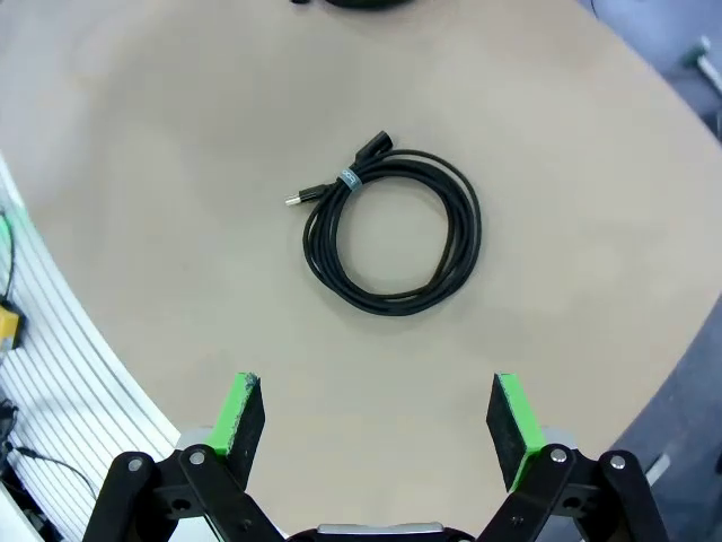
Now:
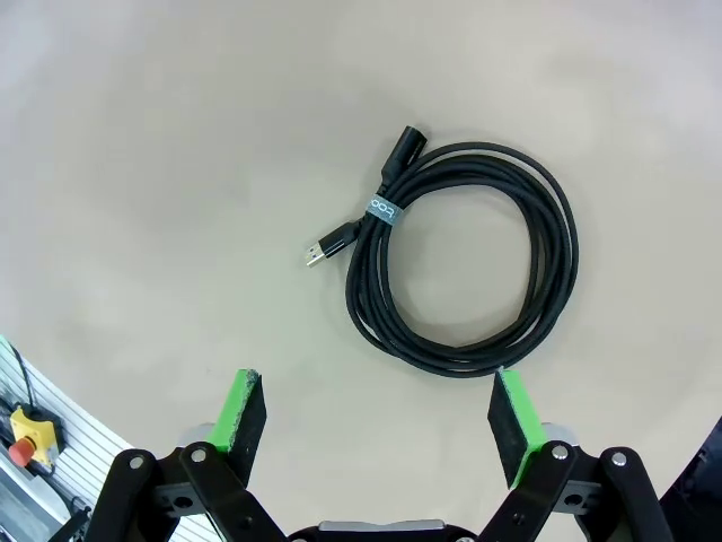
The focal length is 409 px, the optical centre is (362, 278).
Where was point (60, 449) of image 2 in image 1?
[13, 345]
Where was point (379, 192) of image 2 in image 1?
[350, 167]
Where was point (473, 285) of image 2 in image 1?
[397, 251]
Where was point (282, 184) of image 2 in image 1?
[288, 148]
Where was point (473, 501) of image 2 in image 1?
[357, 446]
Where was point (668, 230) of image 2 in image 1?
[565, 255]
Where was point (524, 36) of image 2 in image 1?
[482, 94]
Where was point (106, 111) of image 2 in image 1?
[184, 65]
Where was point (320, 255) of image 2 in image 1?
[297, 199]
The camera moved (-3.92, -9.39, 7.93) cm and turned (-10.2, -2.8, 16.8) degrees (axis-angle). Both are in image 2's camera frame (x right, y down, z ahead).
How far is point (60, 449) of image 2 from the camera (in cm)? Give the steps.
Match in image 1: (13, 345)
Lens distortion: too large to triangulate
Depth ≈ 50.7 cm
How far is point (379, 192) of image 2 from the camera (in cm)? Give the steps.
Match in image 1: (350, 167)
Lens distortion: small
Without the rotation = (350, 167) rotated by (10.2, 2.8, -16.8) degrees = (325, 91)
Disparity in y = 91 - 192 = -101 px
Pixels from centre = 91 - 278 = -187 px
Depth = (focal length * move down - pixels from centre * move ahead) / disparity = (409 * (-9.39) - (-187) * 7.93) / (-101) = (-3840.51 - (-1482.91)) / (-101) = -2357.6 / (-101) = 23.3 cm
